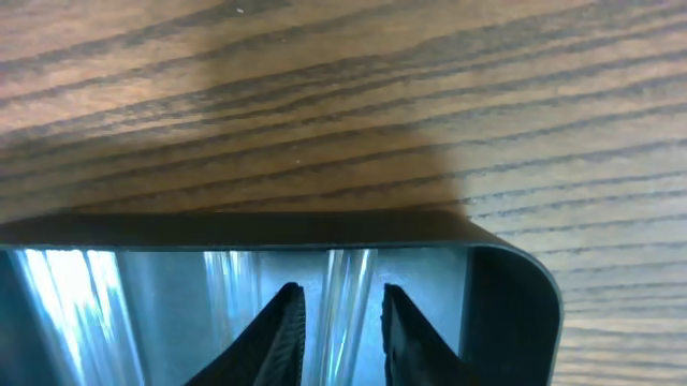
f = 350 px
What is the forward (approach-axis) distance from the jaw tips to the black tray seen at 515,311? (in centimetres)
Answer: Ignoring sideways offset, the black tray seen at 515,311 is ahead of the fingertips along the gripper's pointing direction by 0.7 cm.
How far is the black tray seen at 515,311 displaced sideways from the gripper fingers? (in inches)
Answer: For the fingers to line up with the black tray seen at 515,311, the hand should shift 2.0 in right.
